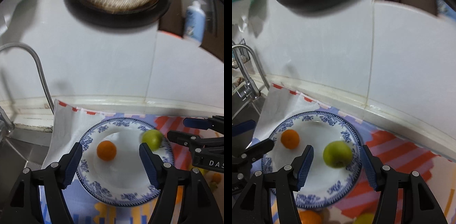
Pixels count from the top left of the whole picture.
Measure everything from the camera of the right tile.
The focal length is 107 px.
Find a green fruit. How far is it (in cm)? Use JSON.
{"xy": [337, 154], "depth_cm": 15.7}
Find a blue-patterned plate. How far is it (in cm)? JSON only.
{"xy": [318, 198], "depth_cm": 14.0}
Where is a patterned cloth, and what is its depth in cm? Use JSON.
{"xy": [395, 151], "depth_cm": 18.9}
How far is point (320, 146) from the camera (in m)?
0.21
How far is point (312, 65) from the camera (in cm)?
22.3
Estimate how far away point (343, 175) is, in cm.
16.7
